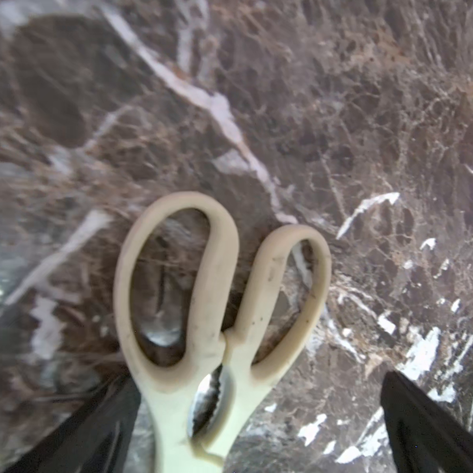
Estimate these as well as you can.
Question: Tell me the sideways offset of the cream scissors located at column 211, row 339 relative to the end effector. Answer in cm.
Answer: 1.7 to the left

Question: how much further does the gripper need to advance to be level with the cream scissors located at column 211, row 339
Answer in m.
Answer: 0.008

